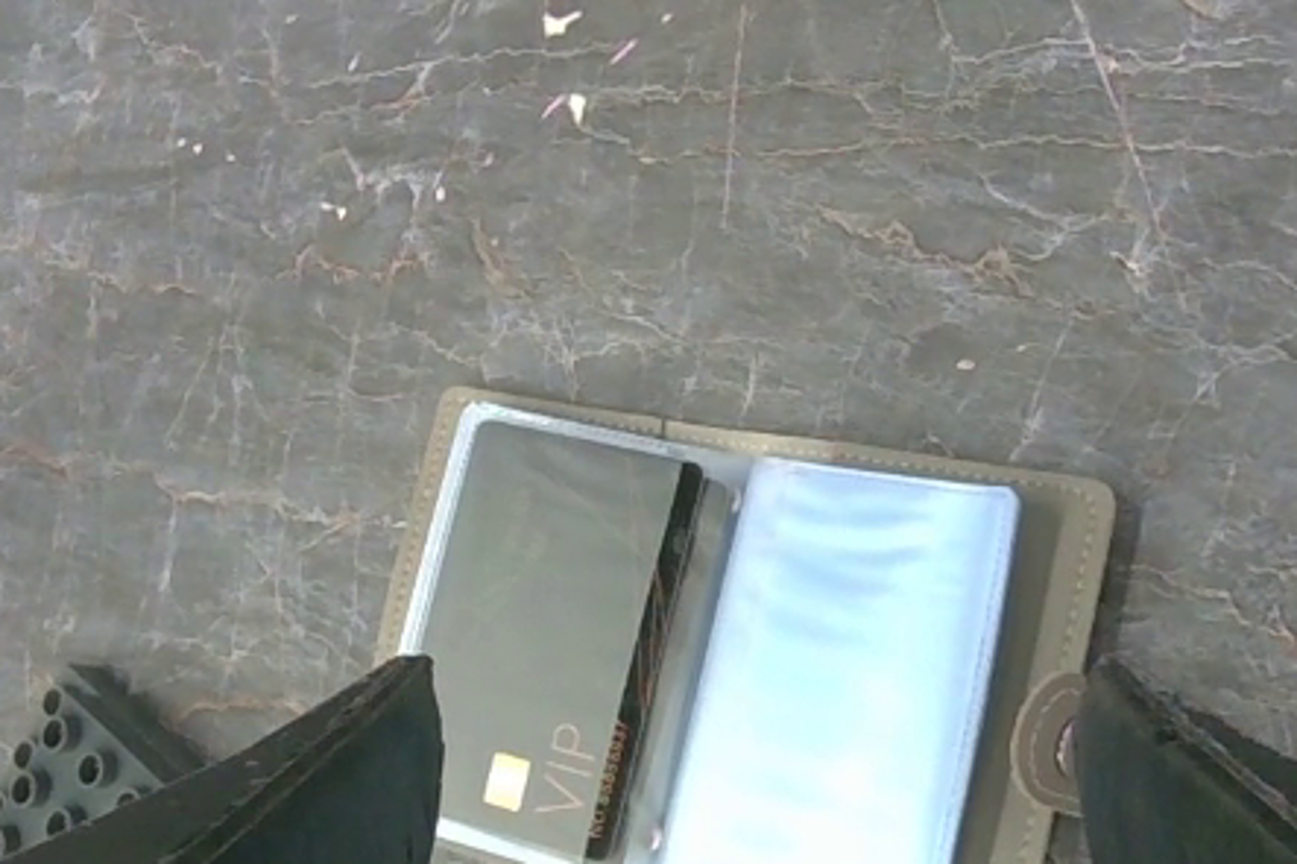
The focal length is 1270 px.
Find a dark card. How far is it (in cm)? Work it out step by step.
Position in the image: (563, 555)
Opposite edges: (498, 832), (590, 444)
Size in the image = √((590 - 498)² + (832 - 444)²) = 399 px
Physical size ≈ 8.4 cm
Depth = focal length × physical size / size in the image = 1270 × 8.4 / 399 = 26.7 cm
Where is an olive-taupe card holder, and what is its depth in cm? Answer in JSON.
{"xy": [1064, 505], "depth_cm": 24.9}
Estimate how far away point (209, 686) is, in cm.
32.2
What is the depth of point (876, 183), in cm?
27.7
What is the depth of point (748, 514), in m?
0.260
